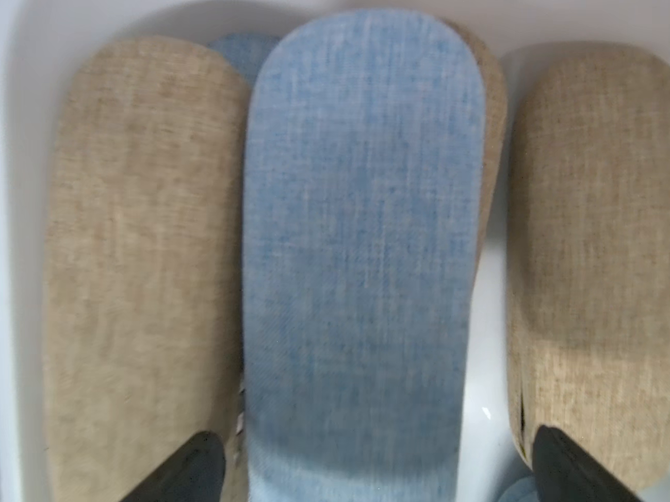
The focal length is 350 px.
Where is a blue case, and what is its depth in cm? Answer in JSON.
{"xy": [358, 241], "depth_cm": 7.8}
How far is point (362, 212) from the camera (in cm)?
7.7
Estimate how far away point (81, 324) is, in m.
0.10
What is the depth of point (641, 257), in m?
0.11
